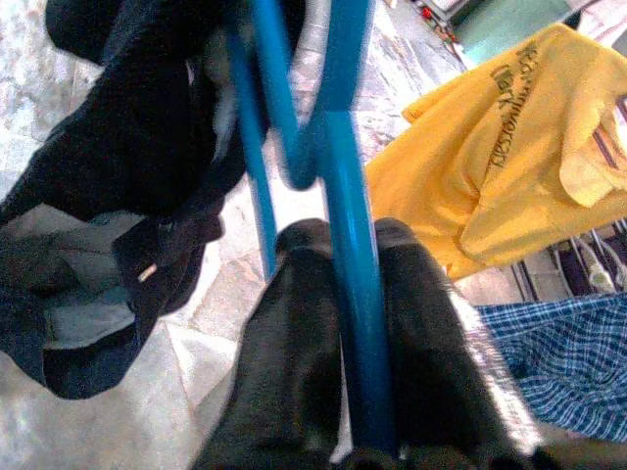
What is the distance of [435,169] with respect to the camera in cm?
71.1

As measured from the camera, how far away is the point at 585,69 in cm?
53.7

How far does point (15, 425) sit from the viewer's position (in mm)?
598

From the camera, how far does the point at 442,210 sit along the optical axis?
0.760 m

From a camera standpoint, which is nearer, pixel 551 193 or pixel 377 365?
pixel 377 365

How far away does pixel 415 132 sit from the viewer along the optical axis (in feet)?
2.277

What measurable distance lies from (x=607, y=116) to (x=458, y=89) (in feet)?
0.684

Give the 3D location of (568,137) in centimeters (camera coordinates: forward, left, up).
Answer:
(57.7, -37.1, 13.7)

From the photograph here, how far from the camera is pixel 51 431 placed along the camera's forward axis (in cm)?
62.0

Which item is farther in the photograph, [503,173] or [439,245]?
[439,245]

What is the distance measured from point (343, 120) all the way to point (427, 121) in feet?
2.135

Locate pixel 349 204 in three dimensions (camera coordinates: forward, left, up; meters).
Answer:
(0.070, -0.006, 0.005)

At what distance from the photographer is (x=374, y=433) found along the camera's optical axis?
2.48 inches

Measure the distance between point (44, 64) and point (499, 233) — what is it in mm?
978

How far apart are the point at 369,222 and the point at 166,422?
0.793 m

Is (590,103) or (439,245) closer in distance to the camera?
(590,103)

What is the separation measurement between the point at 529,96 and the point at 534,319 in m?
0.332

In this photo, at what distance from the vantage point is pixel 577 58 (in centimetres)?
53.7

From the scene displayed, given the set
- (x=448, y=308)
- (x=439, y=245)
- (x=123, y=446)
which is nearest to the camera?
(x=448, y=308)

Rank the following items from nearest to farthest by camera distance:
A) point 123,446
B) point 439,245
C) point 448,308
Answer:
point 448,308 < point 123,446 < point 439,245

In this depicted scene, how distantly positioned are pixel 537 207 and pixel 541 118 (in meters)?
0.156

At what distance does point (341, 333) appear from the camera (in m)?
0.068

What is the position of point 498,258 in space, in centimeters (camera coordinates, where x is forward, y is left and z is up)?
(76.8, -35.6, -5.5)
